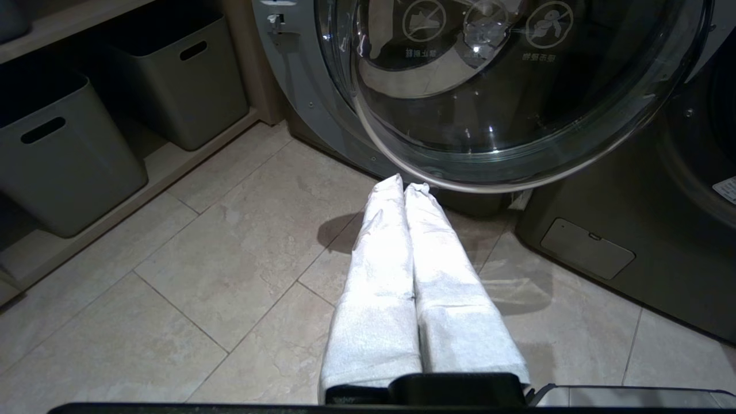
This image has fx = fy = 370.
- At what distance from the camera does pixel (296, 24) appear? Tell me briefly.
- The camera sees pixel (296, 24) at a depth of 44.0 centimeters.
- At what distance from the camera does pixel (601, 138) appear? Tell me briefly.
- The camera sees pixel (601, 138) at a depth of 41.6 centimeters.
- At what distance from the camera does pixel (48, 318) appear? Tell me briefly.
- The camera sees pixel (48, 318) at a depth of 82.3 centimeters.
